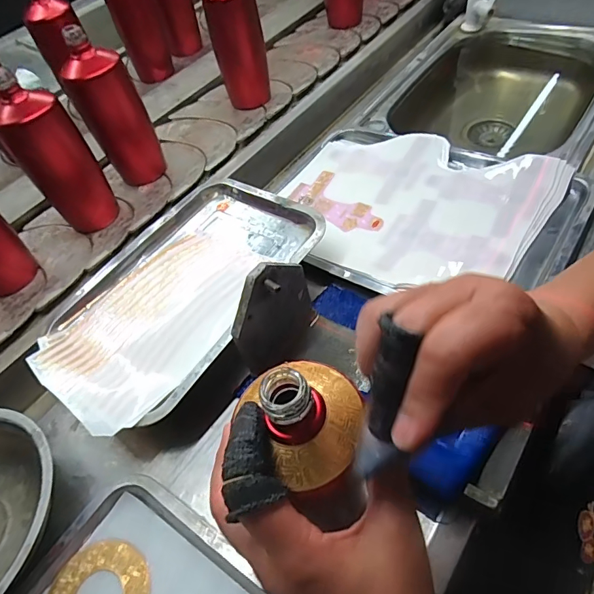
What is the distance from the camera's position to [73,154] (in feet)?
1.866

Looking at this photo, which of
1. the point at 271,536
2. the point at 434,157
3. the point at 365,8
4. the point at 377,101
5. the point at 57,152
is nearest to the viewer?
the point at 271,536

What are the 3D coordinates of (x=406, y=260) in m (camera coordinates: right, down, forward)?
(0.131, -0.043, 0.512)

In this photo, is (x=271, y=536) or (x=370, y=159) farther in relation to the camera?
(x=370, y=159)

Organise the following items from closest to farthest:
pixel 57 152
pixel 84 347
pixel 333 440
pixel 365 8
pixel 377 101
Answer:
pixel 333 440 → pixel 84 347 → pixel 57 152 → pixel 377 101 → pixel 365 8

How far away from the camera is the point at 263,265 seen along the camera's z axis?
378mm

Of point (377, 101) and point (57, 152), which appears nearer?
point (57, 152)

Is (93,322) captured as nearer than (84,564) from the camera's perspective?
No

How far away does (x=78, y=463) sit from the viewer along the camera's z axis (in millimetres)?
435

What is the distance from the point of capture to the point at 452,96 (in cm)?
100.2

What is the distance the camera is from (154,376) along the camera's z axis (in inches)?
16.52

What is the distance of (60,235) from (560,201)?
67.1cm

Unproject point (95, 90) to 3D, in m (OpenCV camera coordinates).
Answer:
(-0.264, -0.272, 0.574)

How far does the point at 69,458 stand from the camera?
17.28 inches

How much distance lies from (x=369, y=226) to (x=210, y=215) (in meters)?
0.209

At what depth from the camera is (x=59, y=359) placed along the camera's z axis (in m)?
0.446

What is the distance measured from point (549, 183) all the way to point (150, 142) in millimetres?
556

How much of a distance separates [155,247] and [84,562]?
1.109 feet

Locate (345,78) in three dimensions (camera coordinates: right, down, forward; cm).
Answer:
(8.7, -39.2, 77.8)

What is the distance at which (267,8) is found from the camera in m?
1.152

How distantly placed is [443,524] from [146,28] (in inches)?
38.36

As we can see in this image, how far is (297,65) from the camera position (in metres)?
0.840

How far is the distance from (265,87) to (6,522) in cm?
72.4
